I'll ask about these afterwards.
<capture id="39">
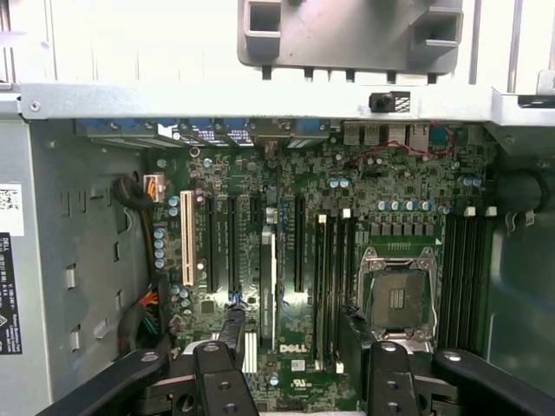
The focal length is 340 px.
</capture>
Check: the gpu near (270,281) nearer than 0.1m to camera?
No

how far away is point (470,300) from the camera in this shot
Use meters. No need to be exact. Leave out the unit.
0.33

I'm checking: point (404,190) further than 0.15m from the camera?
Yes

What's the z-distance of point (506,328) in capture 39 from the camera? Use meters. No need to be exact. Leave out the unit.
0.31

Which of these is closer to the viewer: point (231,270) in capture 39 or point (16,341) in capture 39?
point (16,341) in capture 39

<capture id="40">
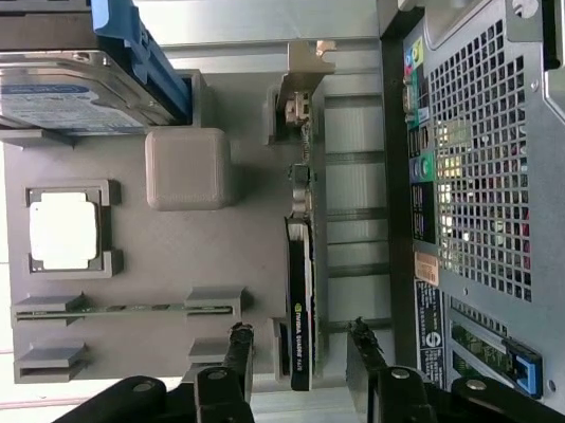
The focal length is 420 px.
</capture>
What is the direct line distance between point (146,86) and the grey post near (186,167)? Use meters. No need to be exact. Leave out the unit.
0.06

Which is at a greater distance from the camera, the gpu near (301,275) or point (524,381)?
gpu near (301,275)

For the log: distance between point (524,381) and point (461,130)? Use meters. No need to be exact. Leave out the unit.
0.11

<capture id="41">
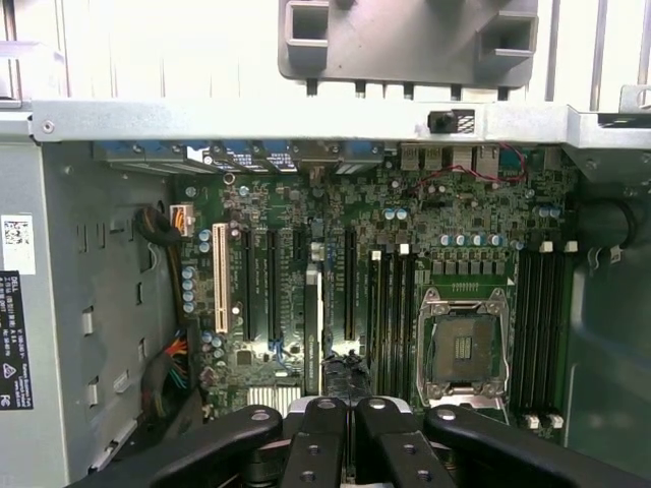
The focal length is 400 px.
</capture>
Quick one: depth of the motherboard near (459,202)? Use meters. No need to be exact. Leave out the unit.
0.32

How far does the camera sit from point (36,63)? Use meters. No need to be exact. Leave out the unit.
0.32

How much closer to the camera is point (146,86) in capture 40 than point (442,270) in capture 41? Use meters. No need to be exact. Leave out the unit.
0.15

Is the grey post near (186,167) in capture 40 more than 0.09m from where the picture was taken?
Yes

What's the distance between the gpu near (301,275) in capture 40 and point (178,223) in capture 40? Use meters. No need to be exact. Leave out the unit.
0.11

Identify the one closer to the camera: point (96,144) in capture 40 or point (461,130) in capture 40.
point (461,130) in capture 40

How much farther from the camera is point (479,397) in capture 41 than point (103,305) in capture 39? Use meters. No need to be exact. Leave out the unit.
0.09

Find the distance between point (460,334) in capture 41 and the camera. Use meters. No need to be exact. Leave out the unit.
0.33

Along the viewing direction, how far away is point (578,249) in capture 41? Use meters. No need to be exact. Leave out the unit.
0.32

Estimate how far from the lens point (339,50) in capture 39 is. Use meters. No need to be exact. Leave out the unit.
0.32

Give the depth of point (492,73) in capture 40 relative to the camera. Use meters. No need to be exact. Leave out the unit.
0.17

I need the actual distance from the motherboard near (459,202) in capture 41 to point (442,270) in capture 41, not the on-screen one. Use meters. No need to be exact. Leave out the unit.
0.06

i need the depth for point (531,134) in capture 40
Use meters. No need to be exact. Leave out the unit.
0.15

